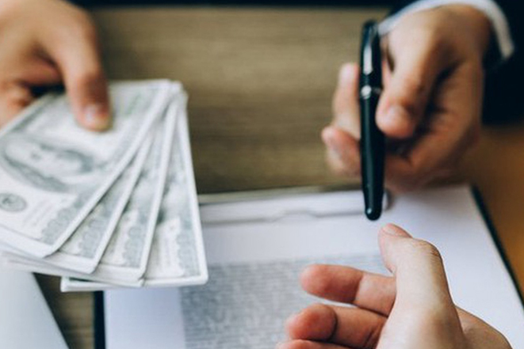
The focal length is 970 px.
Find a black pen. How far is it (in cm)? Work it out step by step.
Location: (370, 123)
Endpoints: (369, 20), (373, 218)
Size in pixels = √((373 − 369)² + (218 − 20)²) = 198 px
True size ≈ 11.6 cm
Depth = focal length × true size / size in pixels = 970 × 11.6 / 198 = 56.8 cm
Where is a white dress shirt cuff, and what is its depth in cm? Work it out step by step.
Location: (461, 0)
Endpoints: (387, 17), (507, 22)
Size in pixels = √((507 − 387)² + (22 − 17)²) = 120 px
True size ≈ 8.7 cm
Depth = focal length × true size / size in pixels = 970 × 8.7 / 120 = 70.3 cm
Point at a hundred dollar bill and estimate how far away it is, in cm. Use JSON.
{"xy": [45, 168], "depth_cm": 57.0}
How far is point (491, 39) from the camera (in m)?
0.696
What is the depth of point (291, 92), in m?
0.685
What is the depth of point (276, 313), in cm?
52.7
